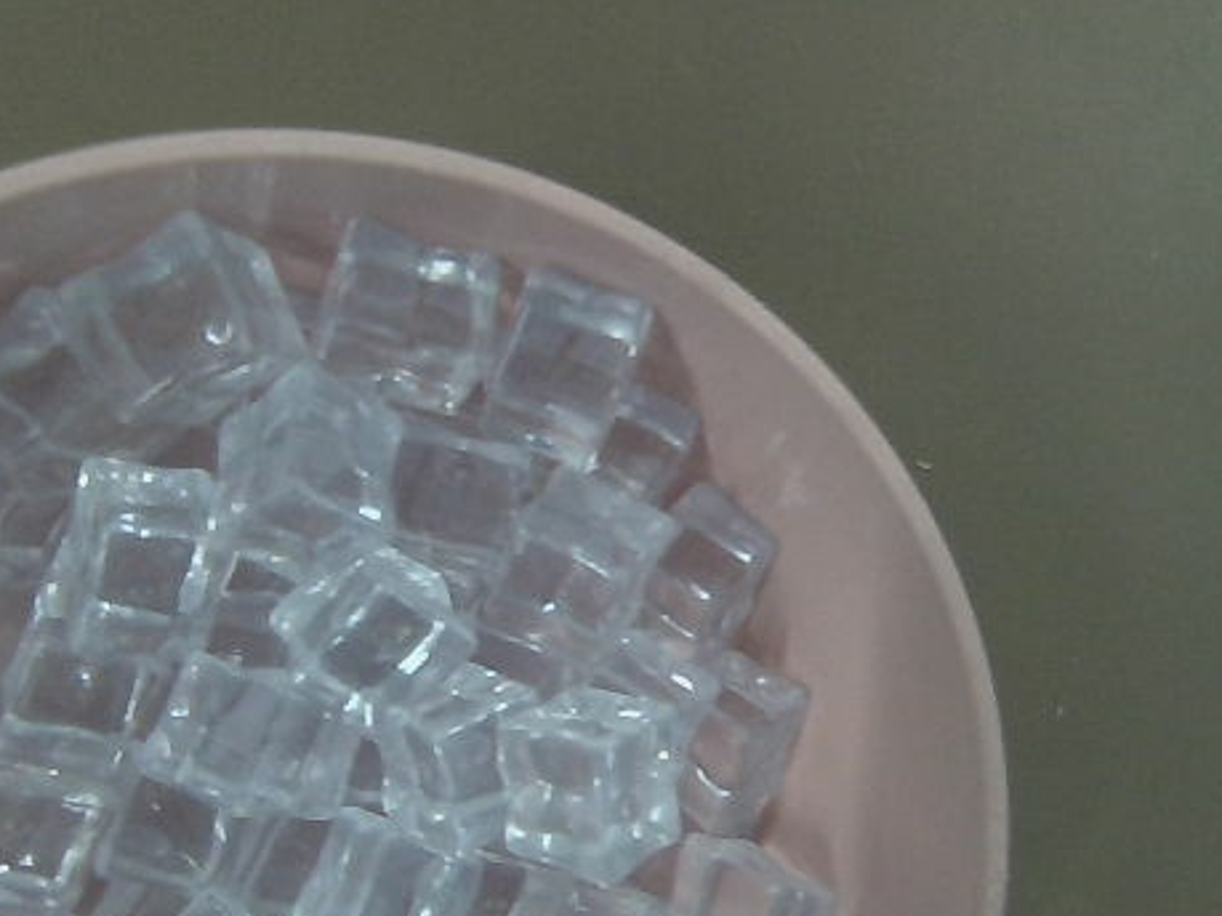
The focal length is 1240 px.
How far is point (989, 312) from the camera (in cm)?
29.3
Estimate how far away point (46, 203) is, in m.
0.156
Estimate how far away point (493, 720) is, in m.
0.201
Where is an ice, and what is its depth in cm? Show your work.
Position in the image: (408, 304)
Endpoints: (326, 293), (490, 343)
Apparent size = √((490 - 326)² + (343 - 293)²) = 171 px
Real size ≈ 2.5 cm
Distance = focal length × real size / apparent size = 1240 × 2.5 / 171 = 18.1 cm
